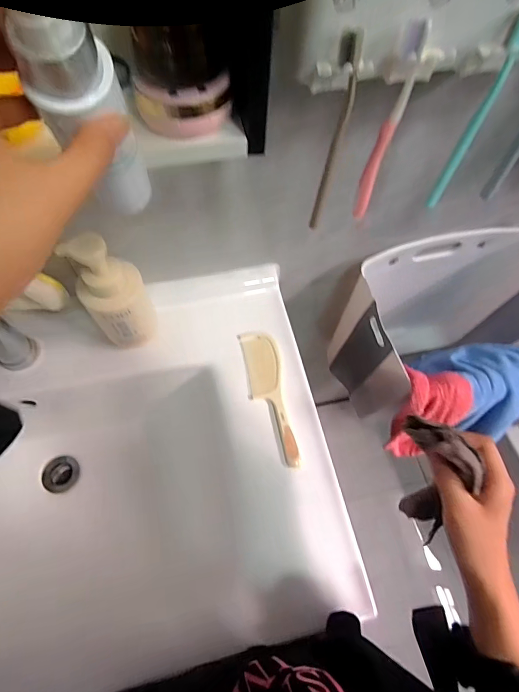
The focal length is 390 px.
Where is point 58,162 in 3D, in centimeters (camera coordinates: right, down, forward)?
(-8.3, -7.6, 16.0)

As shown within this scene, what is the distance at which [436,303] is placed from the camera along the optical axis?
2.744ft

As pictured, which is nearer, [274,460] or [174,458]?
[274,460]

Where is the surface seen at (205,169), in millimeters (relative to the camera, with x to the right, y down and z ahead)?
(-61, -199, 439)

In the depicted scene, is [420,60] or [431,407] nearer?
[420,60]

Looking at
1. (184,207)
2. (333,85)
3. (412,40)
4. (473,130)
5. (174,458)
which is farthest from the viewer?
(174,458)

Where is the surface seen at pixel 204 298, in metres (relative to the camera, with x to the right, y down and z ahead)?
(-0.089, -0.076, 0.626)

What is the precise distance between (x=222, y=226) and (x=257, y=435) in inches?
11.31

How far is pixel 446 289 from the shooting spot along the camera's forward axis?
795mm

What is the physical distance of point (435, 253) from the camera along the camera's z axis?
0.699 meters

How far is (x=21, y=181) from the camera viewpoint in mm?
150

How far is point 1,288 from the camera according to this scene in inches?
6.39

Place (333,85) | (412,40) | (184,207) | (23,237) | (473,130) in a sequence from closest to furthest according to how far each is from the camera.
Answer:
(23,237), (412,40), (333,85), (473,130), (184,207)

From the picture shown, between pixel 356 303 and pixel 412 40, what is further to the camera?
pixel 356 303

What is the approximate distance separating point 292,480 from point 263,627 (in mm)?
158

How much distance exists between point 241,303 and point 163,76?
376 mm

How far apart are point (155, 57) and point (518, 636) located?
49.7 centimetres

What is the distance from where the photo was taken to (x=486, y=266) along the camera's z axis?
2.368ft

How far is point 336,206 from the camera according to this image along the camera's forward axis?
21.89 inches

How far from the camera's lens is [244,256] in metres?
0.604

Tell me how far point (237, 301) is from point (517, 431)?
80.6cm

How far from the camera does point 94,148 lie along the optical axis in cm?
17.0

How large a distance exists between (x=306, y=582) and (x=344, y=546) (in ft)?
0.198
